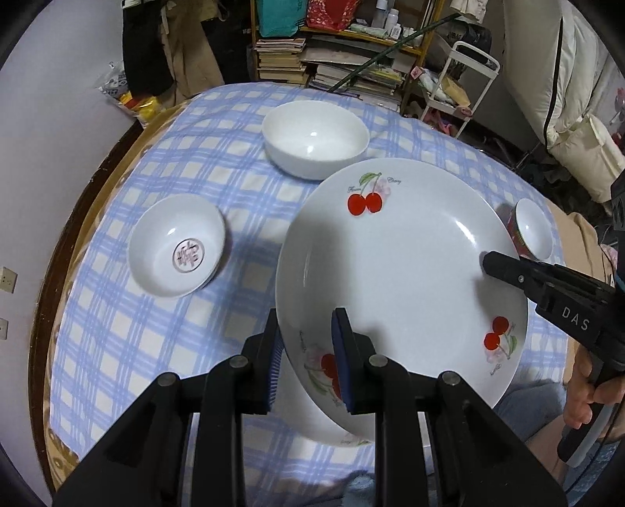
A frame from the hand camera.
- the camera and the printed emblem seen at (x=178, y=249) more than 0.36 m apart?
- No
- From the camera's point of view, which is nearer: the cherry plate seen at (x=399, y=273) or pixel (x=207, y=441)? Answer in a sentence.
- Pixel (x=207, y=441) is the nearer one.
- For this image, determine the depth of the checked tabletop seen at (x=129, y=351). Answer in a sentence.
- It's 0.208 m away.
- Which is nearer to us in this shot, pixel (x=484, y=278) or pixel (x=218, y=289)? Answer in a sentence.
- The nearer one is pixel (x=484, y=278).
- Is the gap between the camera and pixel (x=137, y=293) smaller than 0.6 m?
- Yes
